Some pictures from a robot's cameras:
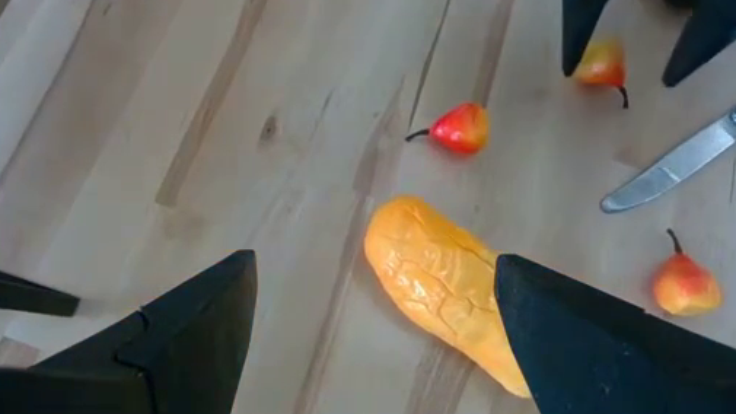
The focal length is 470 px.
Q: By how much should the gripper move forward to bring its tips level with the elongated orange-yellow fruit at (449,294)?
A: 9.7 cm.
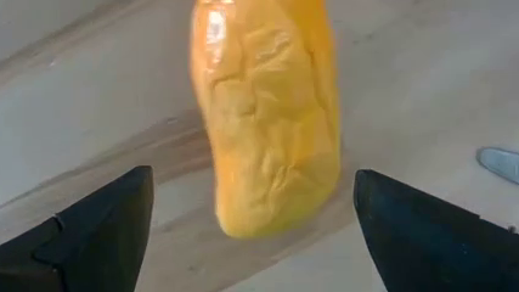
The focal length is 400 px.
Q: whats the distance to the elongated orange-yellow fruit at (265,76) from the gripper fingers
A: 3.8 cm.
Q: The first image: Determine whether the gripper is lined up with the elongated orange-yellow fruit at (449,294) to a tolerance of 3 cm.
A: No.
